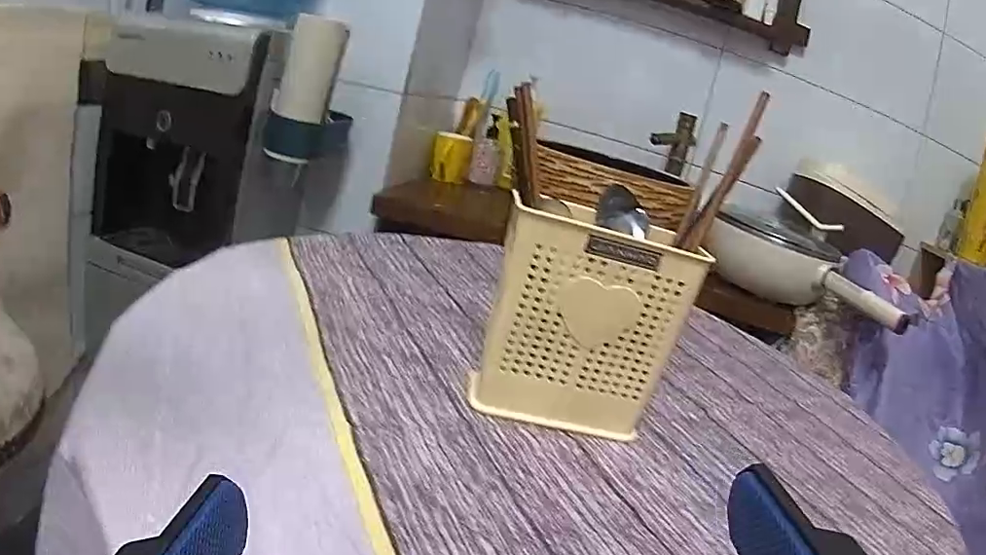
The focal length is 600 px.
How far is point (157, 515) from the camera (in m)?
0.251
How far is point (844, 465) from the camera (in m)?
0.481
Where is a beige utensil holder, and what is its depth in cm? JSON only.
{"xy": [589, 314], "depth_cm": 40.5}
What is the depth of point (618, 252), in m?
0.388
